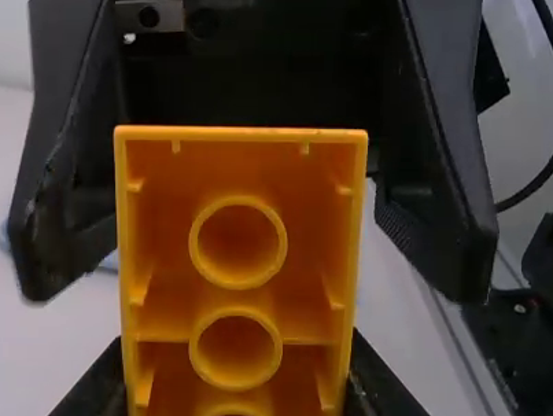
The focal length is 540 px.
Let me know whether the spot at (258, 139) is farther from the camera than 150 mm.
nope
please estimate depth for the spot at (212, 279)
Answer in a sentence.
Looking through the camera, the spot at (212, 279) is about 77 mm away.
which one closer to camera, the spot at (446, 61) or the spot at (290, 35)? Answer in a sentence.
For the spot at (446, 61) versus the spot at (290, 35), closer to the camera is the spot at (446, 61).
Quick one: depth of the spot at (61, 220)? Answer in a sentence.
Looking through the camera, the spot at (61, 220) is about 89 mm away.
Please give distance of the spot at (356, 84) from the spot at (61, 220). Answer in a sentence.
distance from the spot at (356, 84) to the spot at (61, 220) is roughly 92 mm
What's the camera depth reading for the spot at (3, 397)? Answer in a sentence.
The image puts the spot at (3, 397) at a depth of 389 mm.
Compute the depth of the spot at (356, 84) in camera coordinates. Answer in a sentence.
From the look of it, the spot at (356, 84) is 150 mm from the camera.
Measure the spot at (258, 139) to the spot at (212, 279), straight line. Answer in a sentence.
The Euclidean distance from the spot at (258, 139) to the spot at (212, 279) measures 21 mm.
